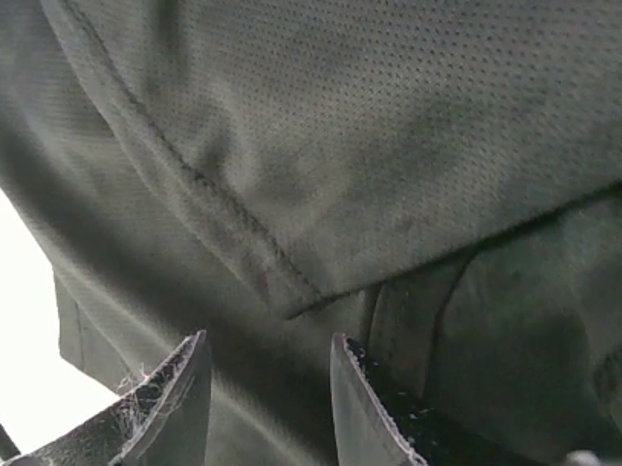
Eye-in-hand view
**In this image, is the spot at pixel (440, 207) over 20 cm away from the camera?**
No

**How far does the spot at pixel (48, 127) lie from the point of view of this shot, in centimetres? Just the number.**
17.6

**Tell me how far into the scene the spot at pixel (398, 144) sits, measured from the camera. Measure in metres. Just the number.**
0.109

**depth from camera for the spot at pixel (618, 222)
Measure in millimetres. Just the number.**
95

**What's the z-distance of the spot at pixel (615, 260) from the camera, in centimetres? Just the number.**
9.5

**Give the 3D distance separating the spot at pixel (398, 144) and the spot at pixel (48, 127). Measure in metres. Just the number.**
0.117

